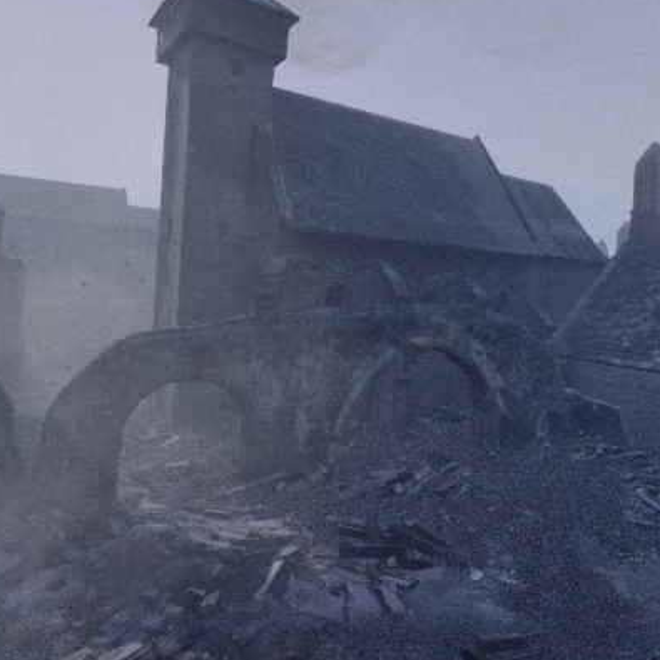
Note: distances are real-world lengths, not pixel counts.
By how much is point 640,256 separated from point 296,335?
18.6 m

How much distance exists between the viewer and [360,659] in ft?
25.0

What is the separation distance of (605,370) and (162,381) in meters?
16.9

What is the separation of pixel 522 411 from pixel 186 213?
13250 mm

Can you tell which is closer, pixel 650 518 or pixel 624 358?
pixel 650 518

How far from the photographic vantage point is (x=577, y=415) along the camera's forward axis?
19.0 metres

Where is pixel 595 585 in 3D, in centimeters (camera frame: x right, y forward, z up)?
(486, 988, -460)

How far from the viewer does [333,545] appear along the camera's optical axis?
11400 millimetres

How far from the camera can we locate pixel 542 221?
26834 millimetres

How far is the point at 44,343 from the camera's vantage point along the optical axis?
35.2m

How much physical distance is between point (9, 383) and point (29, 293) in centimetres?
1430

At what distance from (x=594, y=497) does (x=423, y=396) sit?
8.40 meters

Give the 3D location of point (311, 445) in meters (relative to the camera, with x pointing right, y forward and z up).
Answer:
(-0.42, 14.55, -2.93)

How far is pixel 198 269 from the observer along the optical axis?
18.9m

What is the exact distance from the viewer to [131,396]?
40.9 feet

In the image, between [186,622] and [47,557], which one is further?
[47,557]

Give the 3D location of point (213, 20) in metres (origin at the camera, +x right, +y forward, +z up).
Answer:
(-4.07, 18.07, 10.86)

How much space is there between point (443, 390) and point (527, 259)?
7.53 m

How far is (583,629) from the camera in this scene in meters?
8.18

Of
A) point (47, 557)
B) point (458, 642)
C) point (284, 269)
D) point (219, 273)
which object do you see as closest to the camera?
point (458, 642)

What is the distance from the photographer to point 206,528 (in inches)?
434

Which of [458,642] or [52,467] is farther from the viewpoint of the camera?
[52,467]

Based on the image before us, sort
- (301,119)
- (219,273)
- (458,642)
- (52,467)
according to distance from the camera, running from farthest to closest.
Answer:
(301,119) → (219,273) → (52,467) → (458,642)
